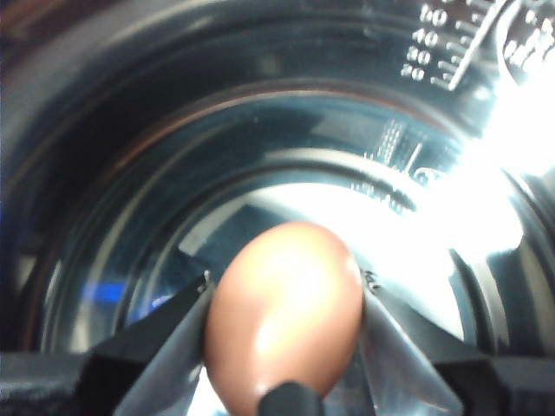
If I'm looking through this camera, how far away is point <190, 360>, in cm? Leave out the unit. 10.6
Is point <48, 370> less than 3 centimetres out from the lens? No
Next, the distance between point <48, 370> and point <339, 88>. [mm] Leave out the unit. 126
